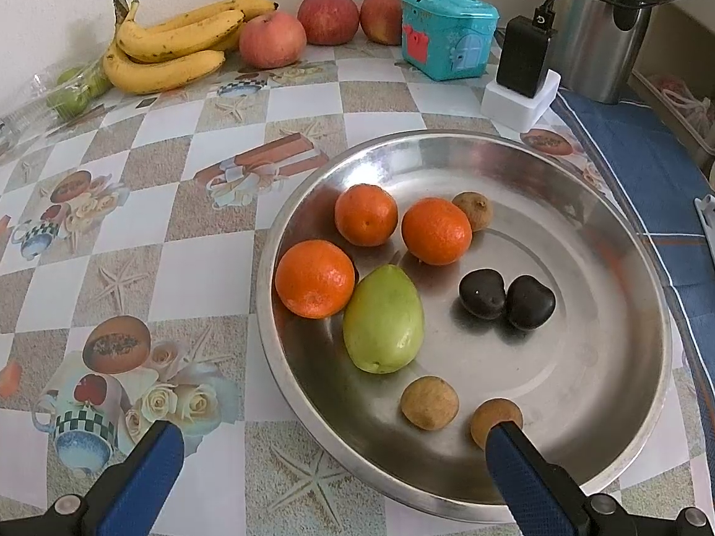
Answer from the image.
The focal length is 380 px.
* **line length the small brown round fruit seen at (428, 402) to the steel bowl seen at (586, 380):** 4in
* **the green pear seen at (383, 315) longest dimension:** 2in
* **depth to the green pear seen at (383, 315):** 7in
* **estimated depth of the teal box:** 10in
